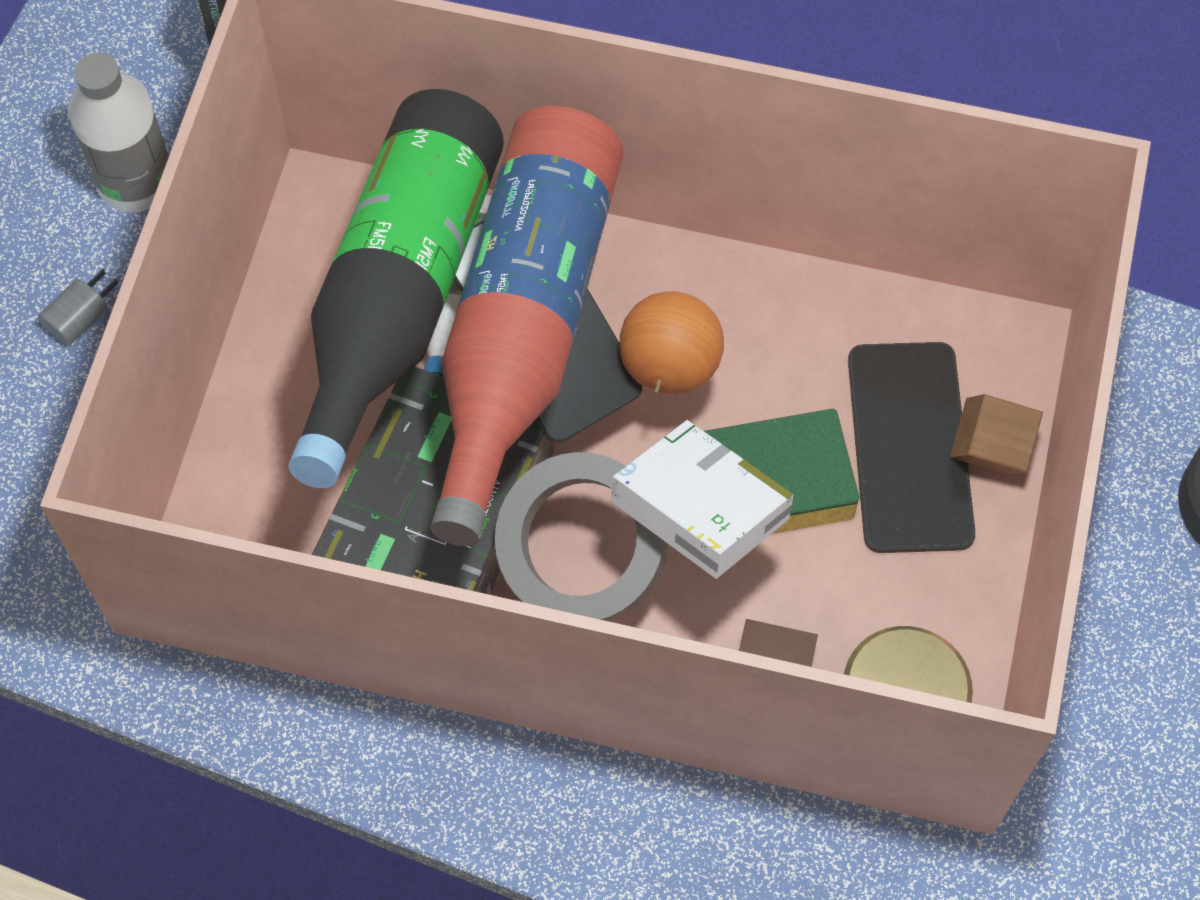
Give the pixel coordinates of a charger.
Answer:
[75,309]

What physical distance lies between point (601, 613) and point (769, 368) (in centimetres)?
25.5

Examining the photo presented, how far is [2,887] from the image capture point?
1.20 m

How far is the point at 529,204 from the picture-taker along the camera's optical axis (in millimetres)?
1428

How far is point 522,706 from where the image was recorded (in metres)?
1.45

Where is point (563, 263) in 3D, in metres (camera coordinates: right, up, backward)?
(-0.023, 0.117, -1.416)

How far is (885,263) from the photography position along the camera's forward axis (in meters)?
1.62

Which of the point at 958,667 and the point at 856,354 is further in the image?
the point at 856,354

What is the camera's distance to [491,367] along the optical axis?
1375 millimetres

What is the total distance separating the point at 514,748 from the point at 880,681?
9.63 inches

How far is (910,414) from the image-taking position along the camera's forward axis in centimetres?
157.6

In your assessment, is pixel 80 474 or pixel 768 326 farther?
pixel 768 326

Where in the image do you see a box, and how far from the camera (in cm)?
(701, 498), 140.9 cm

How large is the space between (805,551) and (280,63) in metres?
0.50

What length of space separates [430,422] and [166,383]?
0.579 feet

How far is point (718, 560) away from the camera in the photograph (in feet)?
4.54

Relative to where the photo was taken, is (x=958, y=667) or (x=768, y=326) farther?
(x=768, y=326)

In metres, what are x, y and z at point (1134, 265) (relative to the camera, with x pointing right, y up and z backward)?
(0.552, 0.190, -2.324)

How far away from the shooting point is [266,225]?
164.8 cm
